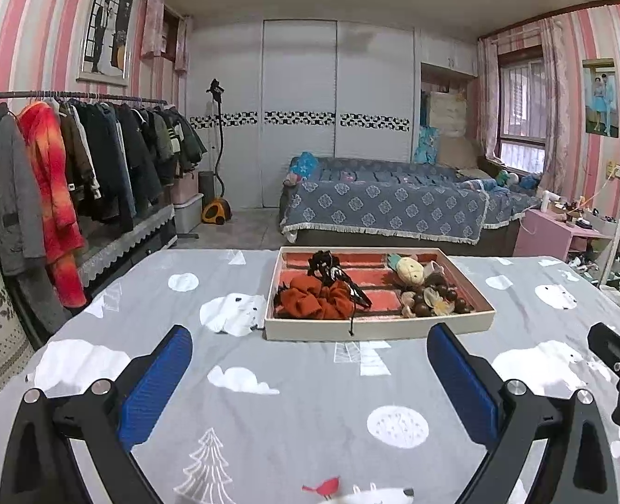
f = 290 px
> Is the surface at (157, 269) farther from the camera than the surface at (225, 313), or is it the other way around?
the surface at (157, 269)
> What's the depth of the flower near (440, 302) in this frame?
0.393 m
> The clothes rack near (76, 170) and the orange scrunchie near (315, 300): which of them is farther from the lens?
the clothes rack
> From where the camera sits, does the surface at (431, 104) lie nearer than the surface at (288, 420)? Return a boolean.
false
> Tell me which of the pineapple charm near (409, 270) and the shallow white tray near (378, 331) is more distant from the lens.
the pineapple charm
> How far into the scene is the black hair clip near (336, 277), counting from the camera?
0.450 m
> What is the depth value of the bed near (382, 202)?
1.649 m
> What is the depth value of the grey bear-print tablecloth near (290, 416)?
0.252 m
